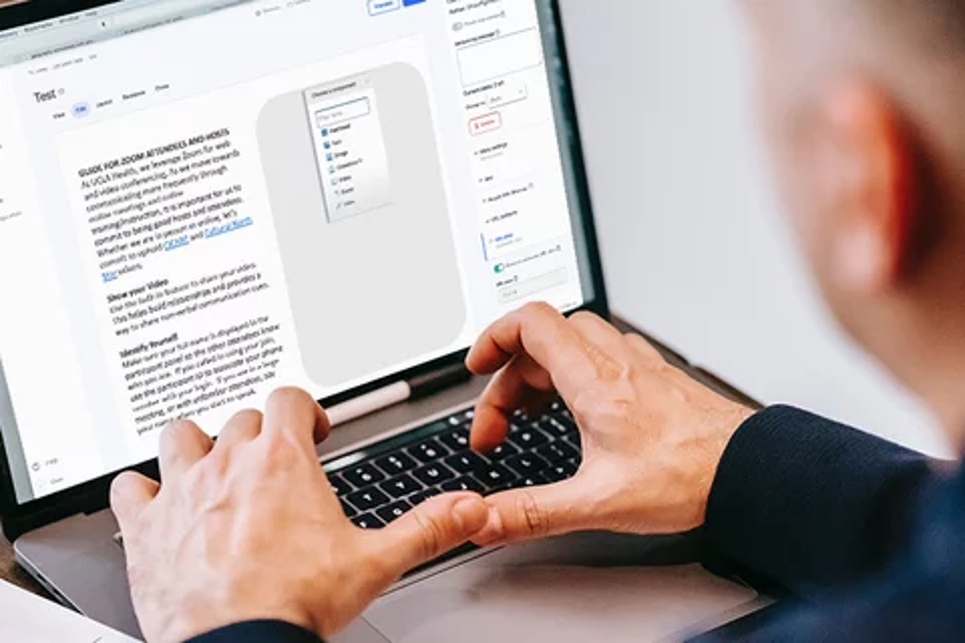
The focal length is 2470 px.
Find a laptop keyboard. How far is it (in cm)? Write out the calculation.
Pixel: (449, 467)
Endpoints: (115, 535), (577, 439)
Size in pixels = sqrt((577 - 115)^2 + (535 - 439)^2) = 472 px
True size: about 22.0 cm
Distance from the camera = focal length * true size / size in pixels = 2470 * 22.0 / 472 = 115.1 cm
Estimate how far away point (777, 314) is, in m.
1.404
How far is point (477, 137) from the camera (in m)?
1.187
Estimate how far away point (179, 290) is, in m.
1.125
